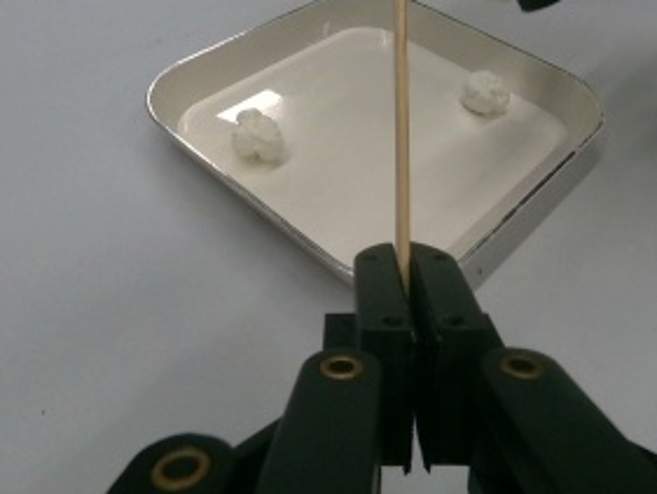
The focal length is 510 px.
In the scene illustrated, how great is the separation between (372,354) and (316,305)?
0.301 feet

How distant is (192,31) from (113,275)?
6.24 inches

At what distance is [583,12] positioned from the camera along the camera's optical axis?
29.9cm

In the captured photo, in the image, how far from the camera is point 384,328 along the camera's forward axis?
0.073 meters

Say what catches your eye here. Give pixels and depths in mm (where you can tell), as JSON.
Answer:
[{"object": "thin wooden skewer", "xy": [400, 118]}, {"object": "tray", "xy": [342, 174], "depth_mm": 201}]

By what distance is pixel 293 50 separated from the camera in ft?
0.832

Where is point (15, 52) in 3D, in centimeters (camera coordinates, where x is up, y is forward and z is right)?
(9.6, 25.5, -15.4)

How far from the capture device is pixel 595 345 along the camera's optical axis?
0.157 m

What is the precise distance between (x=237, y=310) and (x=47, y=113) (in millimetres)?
136

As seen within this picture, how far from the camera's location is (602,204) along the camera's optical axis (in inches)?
7.77

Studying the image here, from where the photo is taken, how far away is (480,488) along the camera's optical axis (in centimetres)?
6.9

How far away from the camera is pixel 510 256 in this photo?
0.590 feet

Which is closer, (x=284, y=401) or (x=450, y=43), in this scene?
(x=284, y=401)

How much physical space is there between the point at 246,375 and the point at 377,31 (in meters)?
0.201

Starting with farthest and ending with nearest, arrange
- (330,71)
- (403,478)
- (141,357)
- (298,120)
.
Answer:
(330,71), (298,120), (141,357), (403,478)

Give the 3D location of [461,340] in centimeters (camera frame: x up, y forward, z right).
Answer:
(-1.3, 7.0, 1.9)

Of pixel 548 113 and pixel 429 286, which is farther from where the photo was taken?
pixel 548 113

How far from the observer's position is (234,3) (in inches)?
11.51
